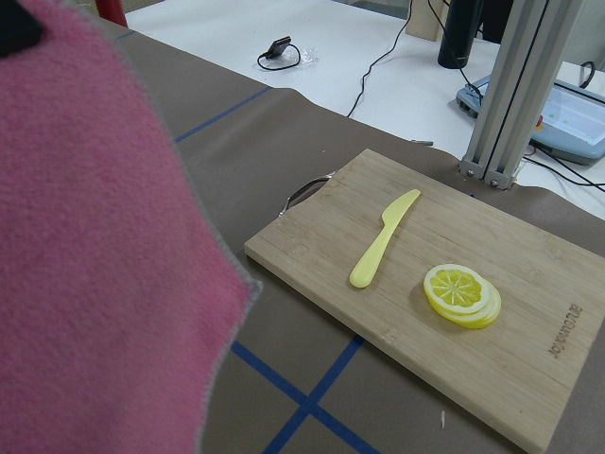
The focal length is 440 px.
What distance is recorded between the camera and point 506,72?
481 millimetres

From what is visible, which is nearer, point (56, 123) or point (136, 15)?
point (56, 123)

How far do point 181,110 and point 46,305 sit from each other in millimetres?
649

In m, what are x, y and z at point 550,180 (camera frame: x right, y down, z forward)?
(0.422, -0.078, 0.746)

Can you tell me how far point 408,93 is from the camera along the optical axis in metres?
0.97

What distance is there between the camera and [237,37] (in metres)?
1.19

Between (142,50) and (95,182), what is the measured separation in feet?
2.87

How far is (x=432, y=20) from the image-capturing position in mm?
1118

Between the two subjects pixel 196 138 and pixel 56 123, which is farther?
pixel 196 138

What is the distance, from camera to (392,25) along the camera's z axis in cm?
125.1

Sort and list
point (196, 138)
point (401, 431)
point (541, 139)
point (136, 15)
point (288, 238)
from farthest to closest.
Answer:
point (136, 15) > point (541, 139) > point (196, 138) > point (288, 238) > point (401, 431)

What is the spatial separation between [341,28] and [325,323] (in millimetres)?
1042

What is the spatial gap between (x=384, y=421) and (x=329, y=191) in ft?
0.91

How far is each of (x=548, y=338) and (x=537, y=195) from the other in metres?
0.22

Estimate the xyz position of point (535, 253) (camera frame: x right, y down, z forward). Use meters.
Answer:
(0.249, 0.030, 0.470)

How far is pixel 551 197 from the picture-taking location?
0.55 m

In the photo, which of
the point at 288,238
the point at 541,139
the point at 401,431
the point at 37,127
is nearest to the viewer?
the point at 37,127

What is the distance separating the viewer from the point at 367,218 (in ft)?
1.67

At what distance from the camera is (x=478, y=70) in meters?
1.05

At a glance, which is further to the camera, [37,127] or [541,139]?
[541,139]

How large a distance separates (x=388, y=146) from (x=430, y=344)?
1.090ft

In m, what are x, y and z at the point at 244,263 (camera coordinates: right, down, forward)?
(-0.065, 0.042, 0.482)

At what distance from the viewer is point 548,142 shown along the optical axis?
30.87 inches
